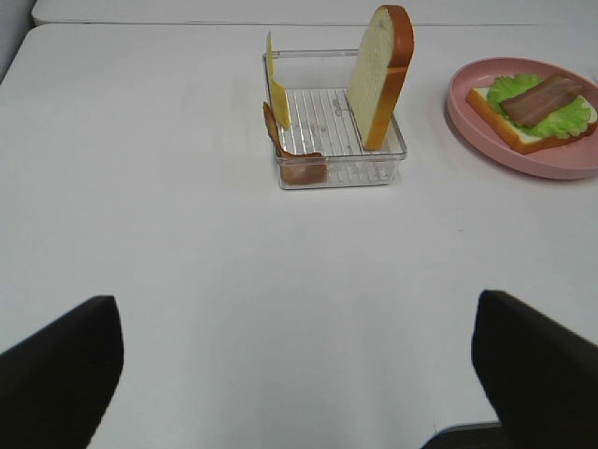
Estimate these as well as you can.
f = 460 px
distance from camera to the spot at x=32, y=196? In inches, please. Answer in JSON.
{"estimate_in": 17.9}
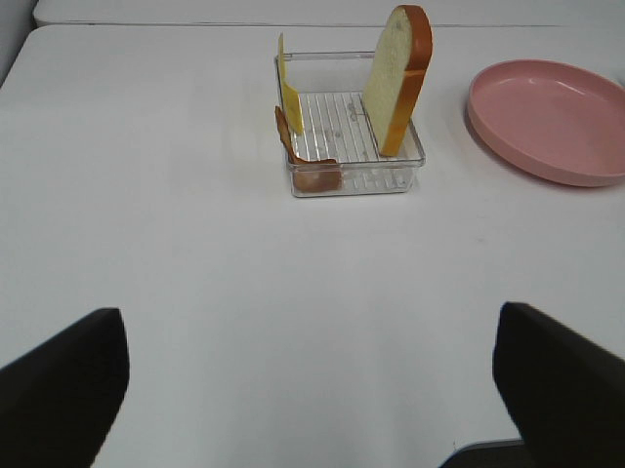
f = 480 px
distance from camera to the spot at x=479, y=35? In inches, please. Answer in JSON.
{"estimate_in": 28.0}
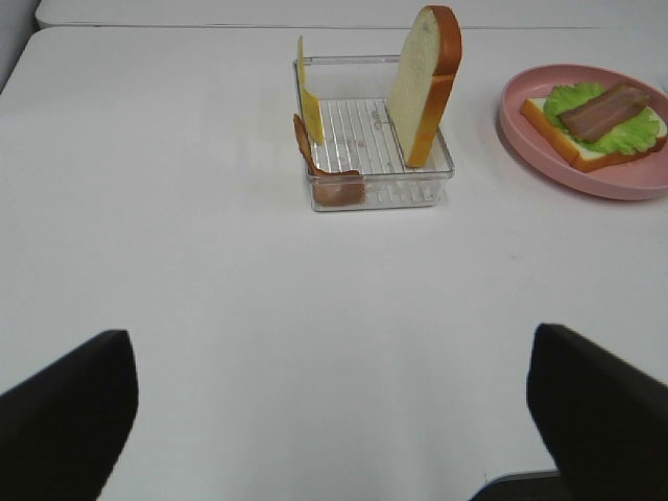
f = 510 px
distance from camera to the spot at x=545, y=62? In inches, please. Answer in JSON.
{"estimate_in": 26.6}
